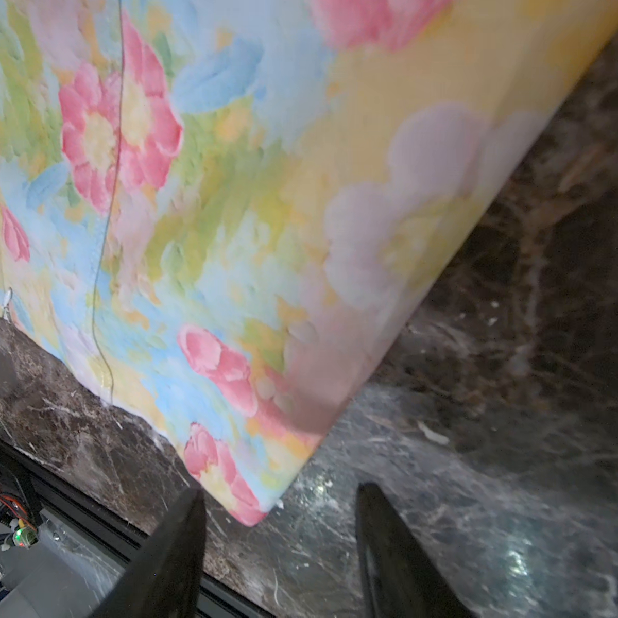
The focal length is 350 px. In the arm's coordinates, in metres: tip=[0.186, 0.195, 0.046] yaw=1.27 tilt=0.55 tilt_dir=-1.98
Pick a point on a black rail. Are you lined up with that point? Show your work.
Black rail: at (55, 482)
Spot straight below the gripper: (310, 454)
Error right in the picture ~ -0.248 m
Error up in the picture ~ -0.169 m
Picture right, in the arm's axes = (cos(yaw), sin(yaw)) = (cos(1.27), sin(1.27)) = (0.296, 0.955)
Picture up, in the arm's axes = (-sin(yaw), cos(yaw)) = (-0.955, 0.296)
Move = error right * picture right + error up * picture up = -0.248 * (0.296, 0.955) + (-0.169) * (-0.955, 0.296) = (0.088, -0.287) m
New position = tip + move = (0.186, 0.195) + (0.088, -0.287) = (0.274, -0.092) m
Distance to move = sqrt(0.088**2 + (-0.287)**2) = 0.300 m
Lined up (within 0.02 m)? 0.300 >= 0.02, so no
